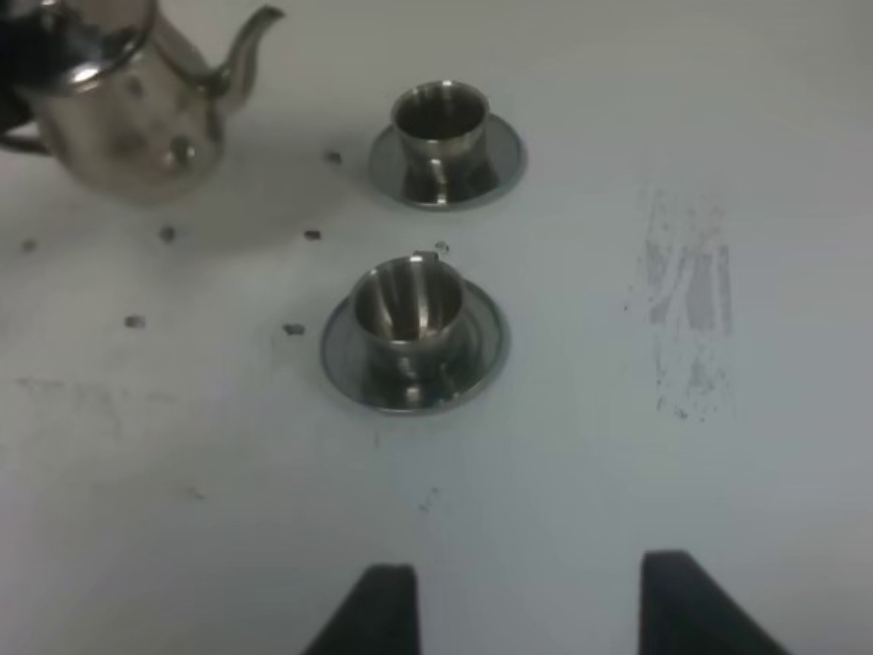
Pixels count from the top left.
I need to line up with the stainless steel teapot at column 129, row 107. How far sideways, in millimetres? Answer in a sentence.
Seen from the wrist camera, the stainless steel teapot at column 129, row 107 is offset from the fingertips by 144 millimetres to the left.
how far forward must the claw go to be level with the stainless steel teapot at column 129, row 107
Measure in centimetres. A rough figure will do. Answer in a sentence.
Along where the gripper points, the separation between its tips and the stainless steel teapot at column 129, row 107 is 28 centimetres.
